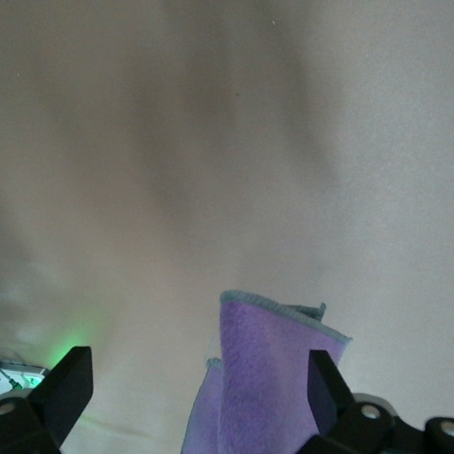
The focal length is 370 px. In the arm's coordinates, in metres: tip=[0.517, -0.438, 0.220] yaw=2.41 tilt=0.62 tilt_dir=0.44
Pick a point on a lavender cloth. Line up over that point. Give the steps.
Lavender cloth: pixel (252, 407)
Going straight down, the gripper lands at: (224, 303)
Gap right in the image ≈ 0.023 m
Gap up in the image ≈ -0.027 m
Image right, in the arm's axes = (cos(yaw), sin(yaw)) = (cos(2.41), sin(2.41)) = (-0.744, 0.668)
Image up, in the arm's axes = (-sin(yaw), cos(yaw)) = (-0.668, -0.744)
Move = gap right × image right + gap up × image up = 0.023 × (-0.744, 0.668) + (-0.027) × (-0.668, -0.744) = (0.001, 0.035) m
Goal = tip + move = (0.517, -0.438) + (0.001, 0.035) = (0.518, -0.403) m
Length of the move = √(0.001² + 0.035²) = 0.035 m
Lined up to begin with (within 0.02 m)? 0.035 ≥ 0.02, so no
